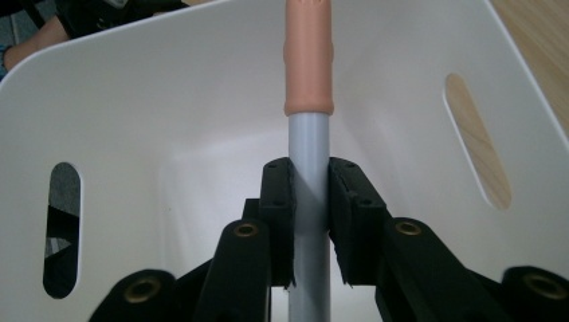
### In this picture, how far from the camera is the bin near (167, 87), in mm?
207 millimeters

### Compute the norm of the vector from the marker near (309, 134) to the bin near (167, 87). Measure in mm.
153 millimeters

### Find the real distance, not the image one, between point (521, 197) and point (428, 48). Measure in mm.
102 millimeters

